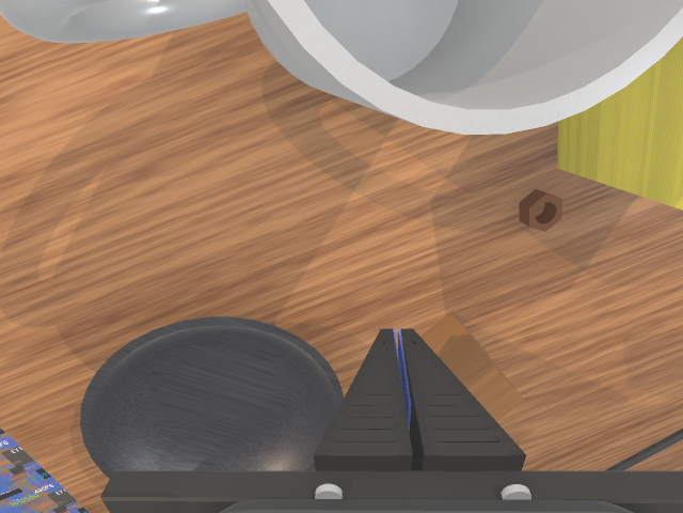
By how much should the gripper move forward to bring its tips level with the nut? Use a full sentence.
For the fingertips to be even with the nut, the arm must advance 4.9 cm.
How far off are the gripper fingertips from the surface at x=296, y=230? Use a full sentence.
From the fingertips, the distance to the surface at x=296, y=230 comes to 5.1 cm.
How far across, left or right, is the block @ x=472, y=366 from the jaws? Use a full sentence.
For the fingers to line up with the block @ x=472, y=366, the hand should shift 2.8 cm right.
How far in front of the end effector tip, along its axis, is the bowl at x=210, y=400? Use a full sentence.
The approach-axis offset between the TCP and the bowl is 1.3 cm.
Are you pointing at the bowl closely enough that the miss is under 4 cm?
No.
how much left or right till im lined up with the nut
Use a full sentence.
Taken left-right from the claw, the nut is located 5.9 cm right.
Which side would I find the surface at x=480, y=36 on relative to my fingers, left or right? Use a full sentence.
The surface at x=480, y=36 lies to the gripper's right.
